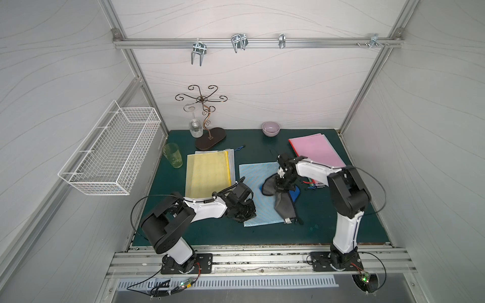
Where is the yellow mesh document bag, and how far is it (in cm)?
(207, 174), 102.3 cm
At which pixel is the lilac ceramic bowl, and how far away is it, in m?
(269, 129), 1.214 m
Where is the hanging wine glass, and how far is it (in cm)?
(196, 129), 95.3 cm
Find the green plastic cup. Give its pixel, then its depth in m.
(173, 154), 0.966 m
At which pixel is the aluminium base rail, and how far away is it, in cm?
(235, 260), 76.3 cm
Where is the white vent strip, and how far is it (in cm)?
(299, 280), 71.6 cm
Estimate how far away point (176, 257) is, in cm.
58.7
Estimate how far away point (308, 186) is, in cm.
97.4
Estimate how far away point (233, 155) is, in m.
1.109
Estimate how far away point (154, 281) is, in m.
0.715
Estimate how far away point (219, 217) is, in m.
0.633
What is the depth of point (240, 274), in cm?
73.0
